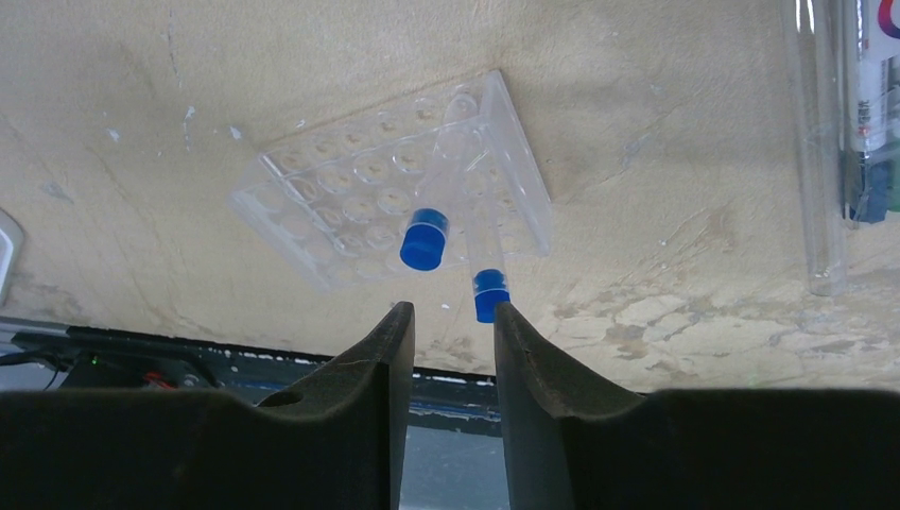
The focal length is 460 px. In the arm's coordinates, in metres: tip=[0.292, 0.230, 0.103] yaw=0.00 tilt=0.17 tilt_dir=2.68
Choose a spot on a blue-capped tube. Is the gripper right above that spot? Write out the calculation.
Blue-capped tube: at (428, 240)
Where the gripper would land: (482, 163)
Offset right in the picture ≈ -0.008 m
Offset up in the picture ≈ 0.026 m (measured parallel to the ground, though from here the point appears below the landing spot)
Picture right, in the arm's axes = (cos(yaw), sin(yaw)) = (cos(0.00), sin(0.00)) = (1.000, 0.000)
Picture up, in the arm's axes = (-sin(yaw), cos(yaw)) = (0.000, 1.000)
Move = offset right · picture right + offset up · picture up = -0.008 · (1.000, 0.000) + 0.026 · (0.000, 1.000) = (-0.008, 0.026) m
New position = tip + move = (0.292, 0.230) + (-0.008, 0.026) = (0.284, 0.256) m
Length of the move = √((-0.008)² + 0.026²) = 0.027 m
Lined up (within 0.02 m)? 0.027 ≥ 0.02, so no
